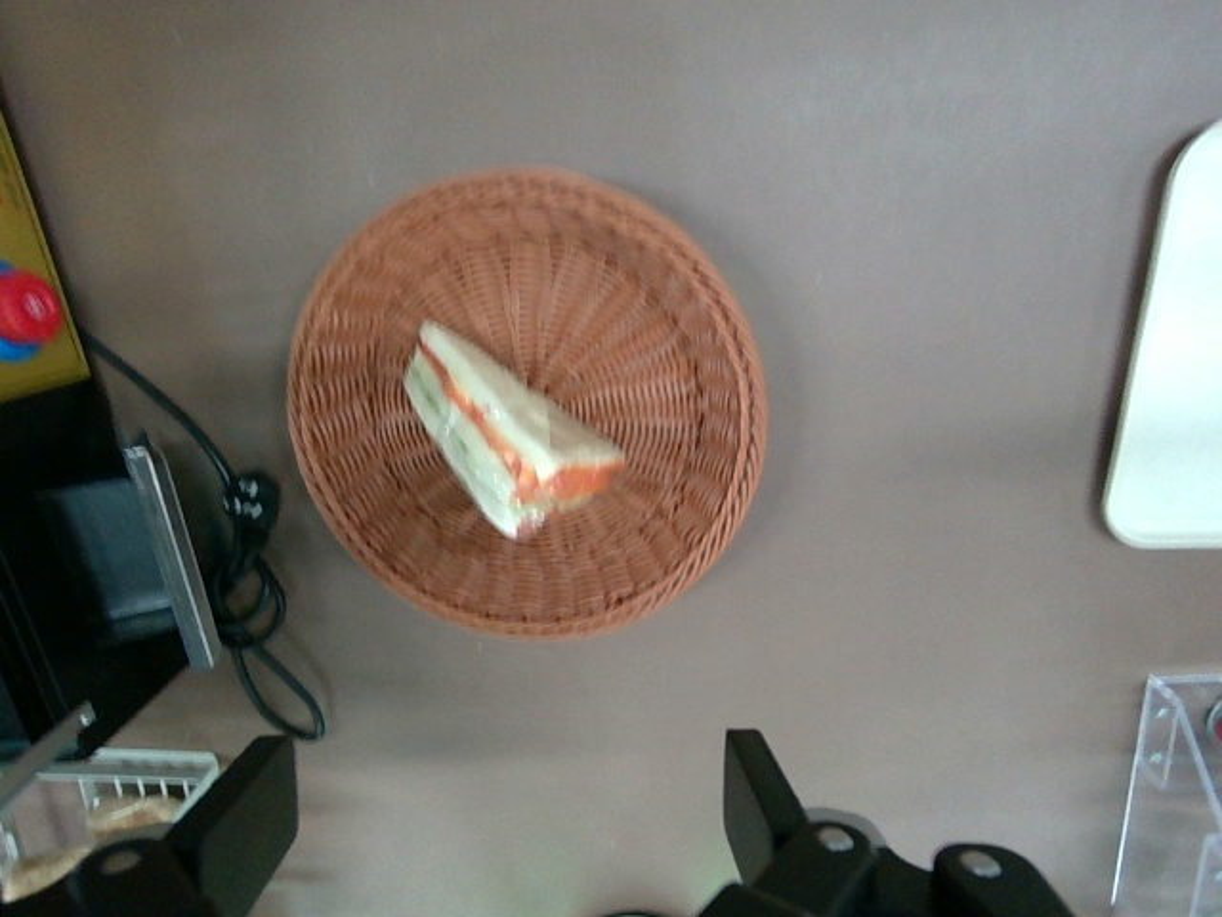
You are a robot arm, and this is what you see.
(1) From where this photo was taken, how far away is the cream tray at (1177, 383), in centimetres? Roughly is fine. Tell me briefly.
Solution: The z-distance from the camera to the cream tray at (1177, 383) is 47 centimetres.
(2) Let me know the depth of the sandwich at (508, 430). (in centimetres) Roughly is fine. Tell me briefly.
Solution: The sandwich at (508, 430) appears at a camera distance of 43 centimetres.
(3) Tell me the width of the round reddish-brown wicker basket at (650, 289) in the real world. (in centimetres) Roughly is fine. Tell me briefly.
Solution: The real-world width of the round reddish-brown wicker basket at (650, 289) is close to 29 centimetres.
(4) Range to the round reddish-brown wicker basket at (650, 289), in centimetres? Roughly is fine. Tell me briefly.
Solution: From the lens, the round reddish-brown wicker basket at (650, 289) is about 44 centimetres away.
